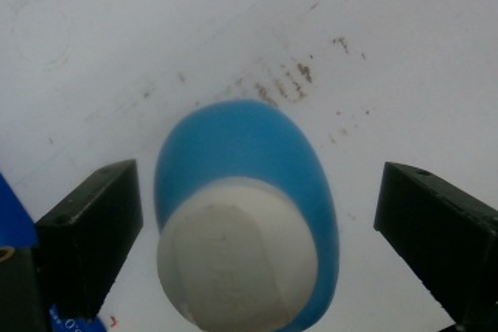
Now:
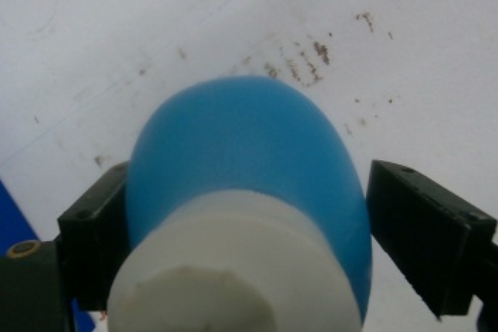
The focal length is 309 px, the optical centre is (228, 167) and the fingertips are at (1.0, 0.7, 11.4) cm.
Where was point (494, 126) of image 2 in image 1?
[459, 132]
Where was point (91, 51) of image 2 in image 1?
[100, 78]
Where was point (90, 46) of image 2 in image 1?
[99, 73]
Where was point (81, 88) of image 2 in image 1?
[92, 111]
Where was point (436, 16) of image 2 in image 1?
[401, 38]
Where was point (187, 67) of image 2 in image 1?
[187, 89]
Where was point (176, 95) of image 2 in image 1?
[188, 117]
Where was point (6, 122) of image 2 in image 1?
[23, 144]
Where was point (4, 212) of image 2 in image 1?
[22, 226]
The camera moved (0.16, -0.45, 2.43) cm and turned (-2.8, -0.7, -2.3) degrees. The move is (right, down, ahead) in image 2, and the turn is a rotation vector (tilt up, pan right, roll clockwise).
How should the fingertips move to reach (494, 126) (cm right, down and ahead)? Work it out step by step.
Match in image 1: (459, 132)
Lens distortion: small
Without the rotation = (459, 132) rotated by (2.8, 0.7, 2.3) degrees = (468, 126)
Disparity in x = 468 − 494 = -26 px
Pixels from centre = 468 − 228 = 240 px
Depth = (focal length × move right − pixels from centre × move ahead) / disparity = (309 × 0.16 − 240 × 2.43) / (-26) = (49.44 − 583.2) / (-26) = -533.76 / (-26) = 20.5 cm
Right of the camera ≈ 17.8 cm
Down from the camera ≈ -2.7 cm
From the fingertips = (right, down, depth) − fingertips = (17.8, -2.7, 20.5) − (1.0, 0.7, 11.4) = (16.8, -3.4, 9.1) cm
Between the fingers? no
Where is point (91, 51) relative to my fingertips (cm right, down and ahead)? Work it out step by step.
Match in image 1: (100, 78)
Lens distortion: small
Without the rotation = (100, 78) rotated by (2.8, 0.7, 2.3) degrees = (106, 57)
Disparity in x = 106 − 91 = 15 px
Pixels from centre = 106 − 228 = -122 px
Depth = (focal length × move right − pixels from centre × move ahead) / disparity = (309 × 0.16 − (-122) × 2.43) / 15 = (49.44 − (-296.46)) / 15 = 345.9 / 15 = 23.1 cm
Right of the camera = (x − centre x) × depth / focal length = (91 − 228) × 23.1 / 309 = -10.2 cm
Down from the camera = (y − centre y) × depth / focal length = (51 − 167) × 23.1 / 309 = -8.7 cm
From the fingertips = (right, down, depth) − fingertips = (-10.2, -8.7, 23.1) − (1.0, 0.7, 11.4) = (-11.2, -9.4, 11.7) cm
Between the fingers? no
